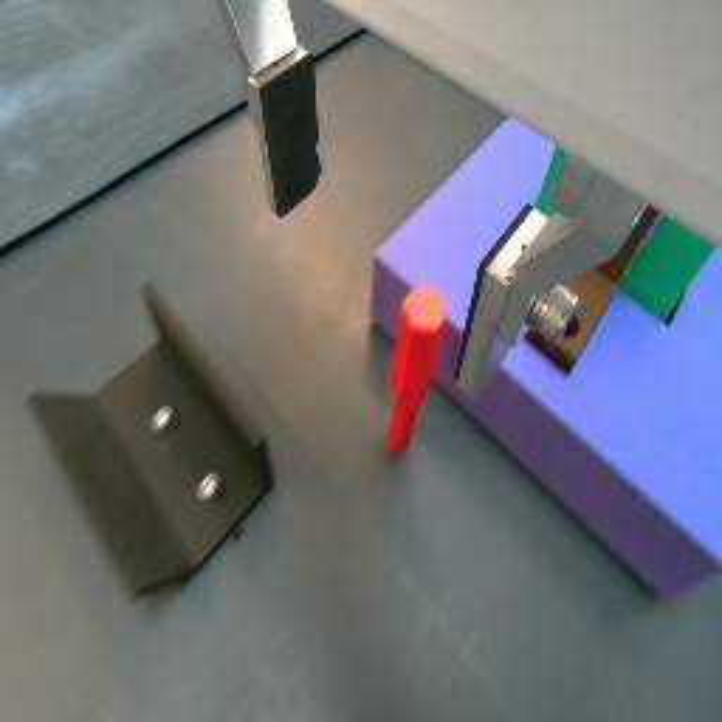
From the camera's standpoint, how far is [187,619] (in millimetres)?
240

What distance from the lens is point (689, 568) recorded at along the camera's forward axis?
22.8cm

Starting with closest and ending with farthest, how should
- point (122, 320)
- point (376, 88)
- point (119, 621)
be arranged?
point (119, 621), point (122, 320), point (376, 88)

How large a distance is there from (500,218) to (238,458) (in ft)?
0.722

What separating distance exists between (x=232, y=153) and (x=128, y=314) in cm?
16.2

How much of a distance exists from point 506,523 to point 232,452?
0.175m

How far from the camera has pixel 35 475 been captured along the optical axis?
0.272 m

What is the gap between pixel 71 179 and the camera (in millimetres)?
373

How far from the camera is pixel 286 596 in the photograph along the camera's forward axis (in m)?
0.248

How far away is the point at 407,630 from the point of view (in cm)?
24.3

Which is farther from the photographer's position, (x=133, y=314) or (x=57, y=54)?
(x=57, y=54)

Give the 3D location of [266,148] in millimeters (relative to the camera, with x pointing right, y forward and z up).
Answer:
(-30, 155, 56)

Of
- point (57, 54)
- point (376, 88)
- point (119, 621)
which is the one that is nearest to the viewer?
point (119, 621)

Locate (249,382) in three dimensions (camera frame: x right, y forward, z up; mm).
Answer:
(-73, 309, -11)

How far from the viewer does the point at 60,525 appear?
0.259 m

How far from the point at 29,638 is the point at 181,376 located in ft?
0.444

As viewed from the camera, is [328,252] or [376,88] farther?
[376,88]

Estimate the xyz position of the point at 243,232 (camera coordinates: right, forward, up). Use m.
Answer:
(-0.093, 0.374, 0.082)

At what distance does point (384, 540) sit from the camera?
265 mm

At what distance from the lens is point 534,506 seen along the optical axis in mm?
278

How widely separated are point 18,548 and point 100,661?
7.5cm

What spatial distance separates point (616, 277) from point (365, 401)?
0.172 m

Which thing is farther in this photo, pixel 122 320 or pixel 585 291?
pixel 122 320
